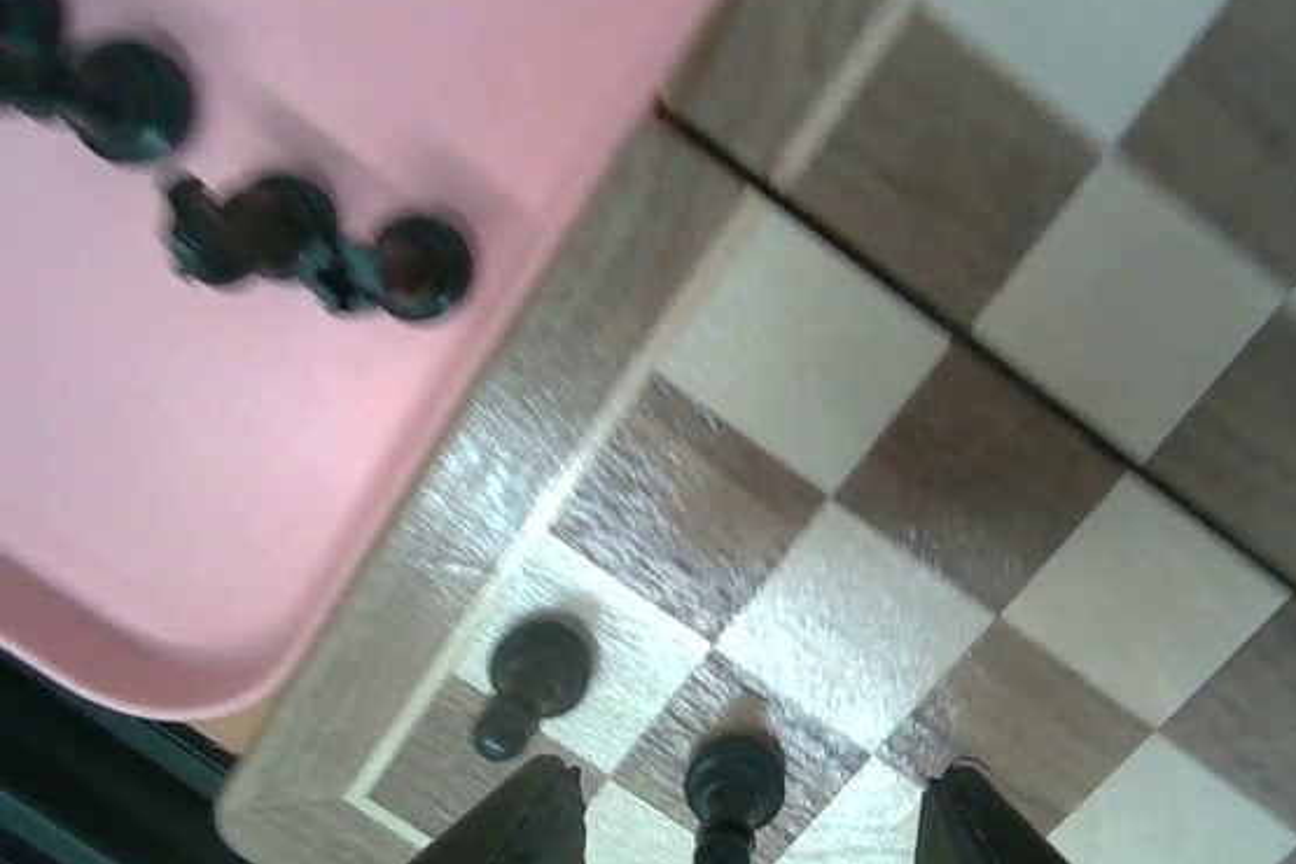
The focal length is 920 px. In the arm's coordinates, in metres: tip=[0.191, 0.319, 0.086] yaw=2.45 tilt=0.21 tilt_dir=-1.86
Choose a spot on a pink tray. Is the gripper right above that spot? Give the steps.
Pink tray: at (211, 451)
Going straight down, the gripper lands at: (786, 640)
Gap right in the image ≈ -0.103 m
Gap up in the image ≈ 0.022 m
Image right, in the arm's axes = (cos(yaw), sin(yaw)) = (cos(2.45), sin(2.45)) = (-0.770, 0.638)
Image up, in the arm's axes = (-sin(yaw), cos(yaw)) = (-0.638, -0.770)
Move = gap right × image right + gap up × image up = -0.103 × (-0.770, 0.638) + 0.022 × (-0.638, -0.770) = (0.065, -0.083) m
Goal = tip + move = (0.191, 0.319) + (0.065, -0.083) = (0.256, 0.236) m
Length of the move = √(0.065² + (-0.083)²) = 0.105 m
Lined up (within 0.02 m)? 0.105 ≥ 0.02, so no
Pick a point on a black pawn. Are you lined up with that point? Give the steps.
Black pawn: at (734, 778)
Going straight down, the gripper lands at: (786, 640)
Gap right in the image ≈ -0.006 m
Gap up in the image ≈ -0.021 m
Image right, in the arm's axes = (cos(yaw), sin(yaw)) = (cos(2.45), sin(2.45)) = (-0.770, 0.638)
Image up, in the arm's axes = (-sin(yaw), cos(yaw)) = (-0.638, -0.770)
Move = gap right × image right + gap up × image up = -0.006 × (-0.770, 0.638) + (-0.021) × (-0.638, -0.770) = (0.018, 0.012) m
Goal = tip + move = (0.191, 0.319) + (0.018, 0.012) = (0.209, 0.331) m
Length of the move = √(0.018² + 0.012²) = 0.022 m
Lined up (within 0.02 m)? 0.022 ≥ 0.02, so no
